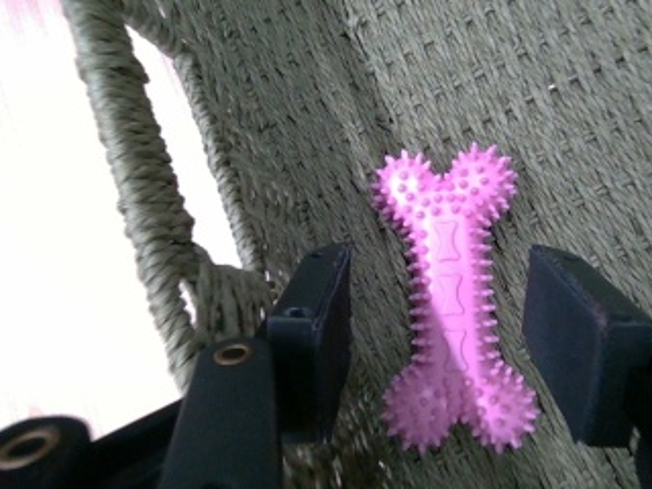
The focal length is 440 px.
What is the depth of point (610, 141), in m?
0.191
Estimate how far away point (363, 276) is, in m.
0.203
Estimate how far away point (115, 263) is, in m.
0.234
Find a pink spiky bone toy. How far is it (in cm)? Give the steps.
Position in the image: (449, 296)
Opposite edges: (452, 166), (461, 423)
Span in pixels = sqrt((461 - 452)^2 + (423 - 166)^2) = 257 px
True span ≈ 9.8 cm
Depth = focal length * true span / span in pixels = 440 * 9.8 / 257 = 16.8 cm
